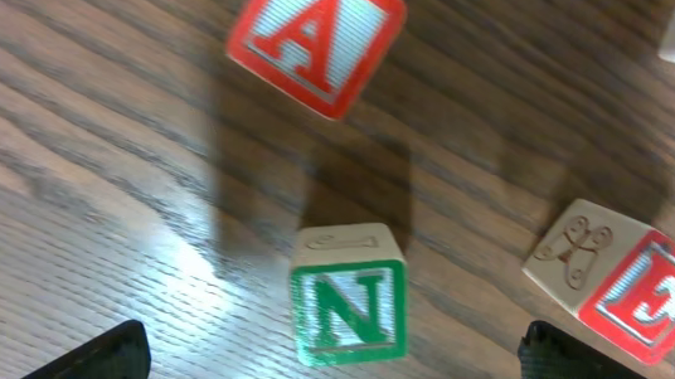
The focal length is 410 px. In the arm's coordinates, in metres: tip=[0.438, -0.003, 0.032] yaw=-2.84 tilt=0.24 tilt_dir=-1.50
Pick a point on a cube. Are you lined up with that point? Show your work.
Cube: at (349, 268)
Spot straight below the gripper: (326, 322)
Gap right in the picture: about 0.006 m
Gap up in the picture: about 0.015 m
Picture right, in the arm's axes = (cos(yaw), sin(yaw)) = (cos(-2.84), sin(-2.84)) = (-0.955, -0.297)
Picture up, in the arm's axes = (-sin(yaw), cos(yaw)) = (0.297, -0.955)
Move = gap right * picture right + gap up * picture up = 0.006 * (-0.955, -0.297) + 0.015 * (0.297, -0.955) = (-0.001, -0.016) m
New position = tip + move = (0.438, -0.003) + (-0.001, -0.016) = (0.437, -0.019) m
Length of the move = sqrt((-0.001)^2 + (-0.016)^2) = 0.016 m
Lined up (within 0.02 m)? 0.016 < 0.02, so yes
